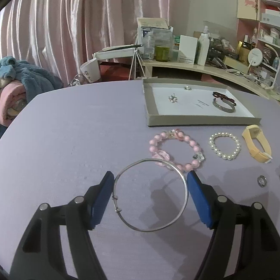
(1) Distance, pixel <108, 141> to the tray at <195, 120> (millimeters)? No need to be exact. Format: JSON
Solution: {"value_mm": 164}
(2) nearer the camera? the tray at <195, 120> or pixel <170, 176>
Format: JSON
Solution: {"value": "pixel <170, 176>"}
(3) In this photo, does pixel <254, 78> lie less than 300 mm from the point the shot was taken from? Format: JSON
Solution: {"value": false}
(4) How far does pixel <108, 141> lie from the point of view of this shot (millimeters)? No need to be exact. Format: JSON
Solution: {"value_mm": 225}
